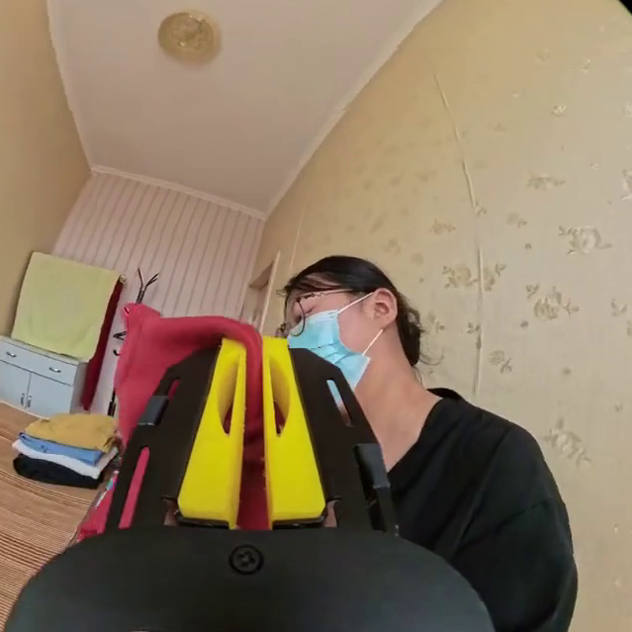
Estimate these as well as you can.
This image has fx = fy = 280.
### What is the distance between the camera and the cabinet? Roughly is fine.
1.7 m.

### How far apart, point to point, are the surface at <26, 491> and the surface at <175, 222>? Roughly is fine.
3.6 m.

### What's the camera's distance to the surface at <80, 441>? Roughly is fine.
0.8 m.

